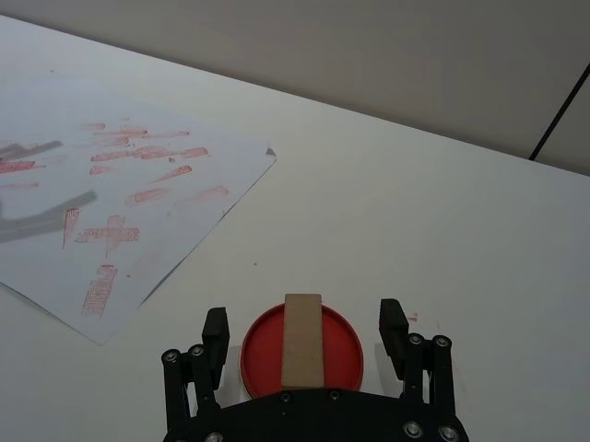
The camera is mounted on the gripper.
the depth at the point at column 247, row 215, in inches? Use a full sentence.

The point at column 247, row 215 has a depth from the camera of 10.7 inches.

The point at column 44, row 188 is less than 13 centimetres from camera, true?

No.

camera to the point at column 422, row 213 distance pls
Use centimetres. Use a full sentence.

In camera coordinates, the point at column 422, row 213 has a depth of 27.6 centimetres.

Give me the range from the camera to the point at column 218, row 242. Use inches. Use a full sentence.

The distance between the lens and the point at column 218, row 242 is 10.0 inches.

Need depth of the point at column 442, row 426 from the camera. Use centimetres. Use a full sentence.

The distance between the lens and the point at column 442, row 426 is 10.1 centimetres.

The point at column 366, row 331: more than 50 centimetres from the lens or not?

No.

